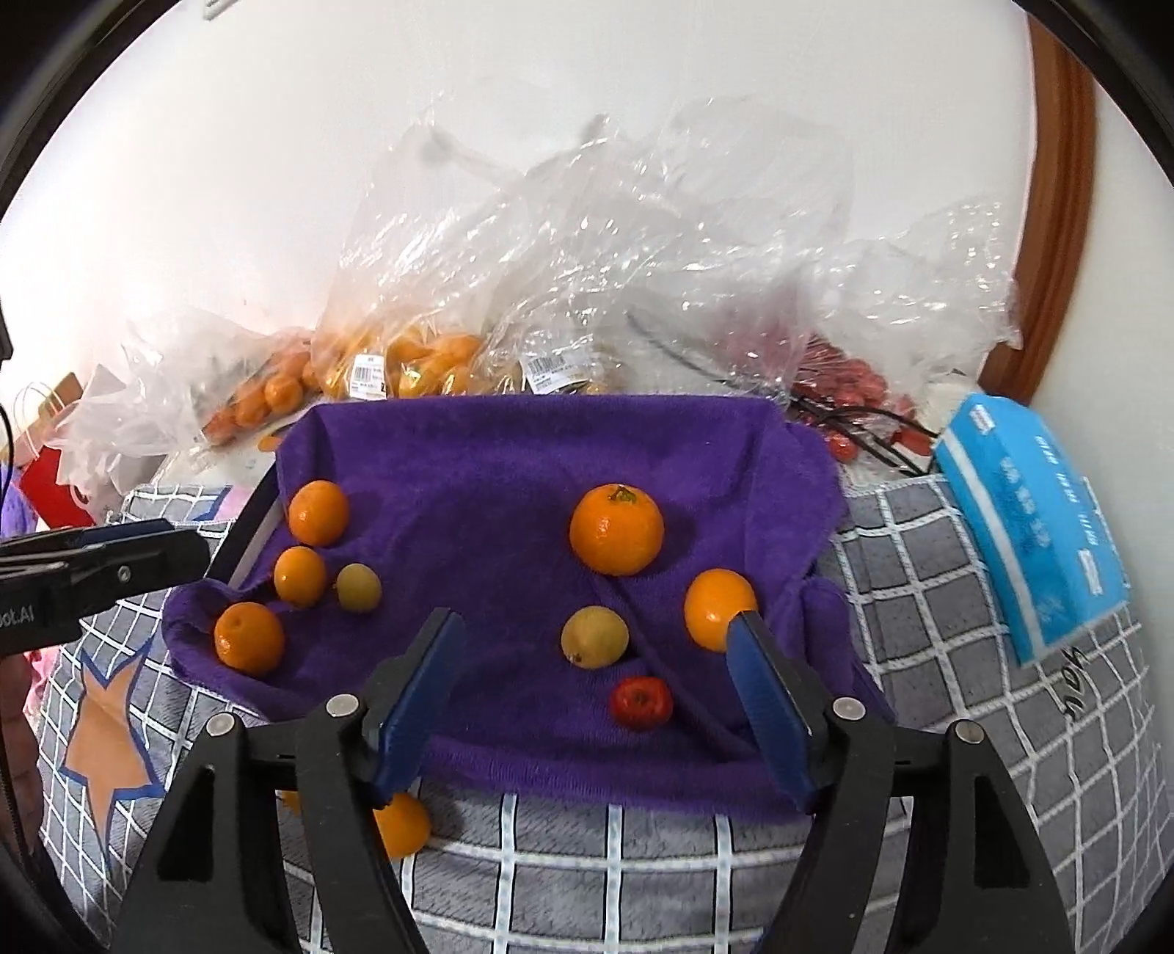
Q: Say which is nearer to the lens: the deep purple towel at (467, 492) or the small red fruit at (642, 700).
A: The small red fruit.
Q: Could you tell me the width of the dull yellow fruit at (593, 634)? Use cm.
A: 2.7 cm.
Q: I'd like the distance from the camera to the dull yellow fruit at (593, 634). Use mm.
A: 175 mm.
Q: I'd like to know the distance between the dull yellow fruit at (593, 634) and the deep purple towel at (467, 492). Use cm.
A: 12.8 cm.
